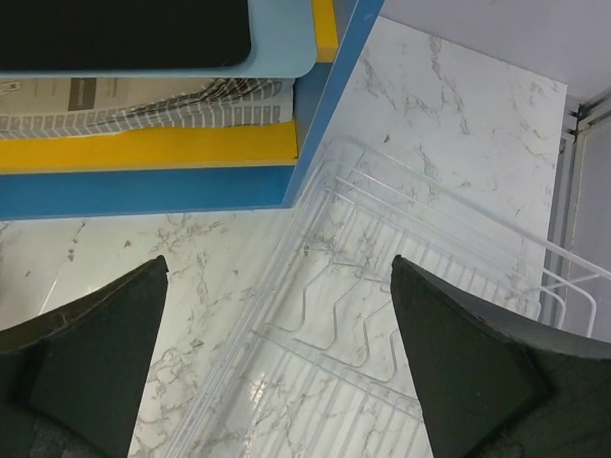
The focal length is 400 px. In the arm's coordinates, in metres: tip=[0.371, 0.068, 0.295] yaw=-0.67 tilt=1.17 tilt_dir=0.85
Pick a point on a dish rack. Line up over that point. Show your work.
Dish rack: at (310, 380)
Where the gripper would land: (250, 314)
Error right in the image ≈ 0.063 m
Error up in the image ≈ -0.066 m
Image right, in the arm's axes = (cos(yaw), sin(yaw)) = (cos(-0.67), sin(-0.67)) = (0.784, -0.621)
Image up, in the arm's axes = (-sin(yaw), cos(yaw)) = (0.621, 0.784)
Move = error right × image right + error up × image up = 0.063 × (0.784, -0.621) + (-0.066) × (0.621, 0.784) = (0.008, -0.091) m
Goal = tip + move = (0.371, 0.068) + (0.008, -0.091) = (0.379, -0.023) m
Length of the move = √(0.008² + (-0.091)²) = 0.091 m
Lined up before the move (within 0.02 m)? 0.091 ≥ 0.02, so no
